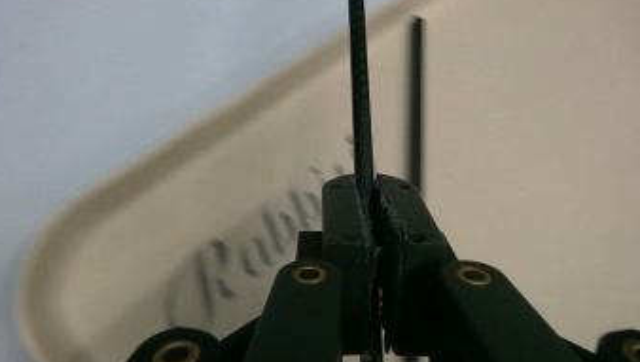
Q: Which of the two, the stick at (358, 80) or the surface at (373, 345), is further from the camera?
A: The stick at (358, 80)
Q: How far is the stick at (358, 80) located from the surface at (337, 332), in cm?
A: Roughly 7.7cm
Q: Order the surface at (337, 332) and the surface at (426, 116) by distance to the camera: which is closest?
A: The surface at (337, 332)
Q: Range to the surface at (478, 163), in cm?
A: Roughly 18.3cm
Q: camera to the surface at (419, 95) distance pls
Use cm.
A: Roughly 19.6cm
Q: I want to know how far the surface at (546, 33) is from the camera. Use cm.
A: Roughly 23.3cm
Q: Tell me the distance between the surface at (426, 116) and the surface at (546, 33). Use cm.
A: Roughly 10.6cm
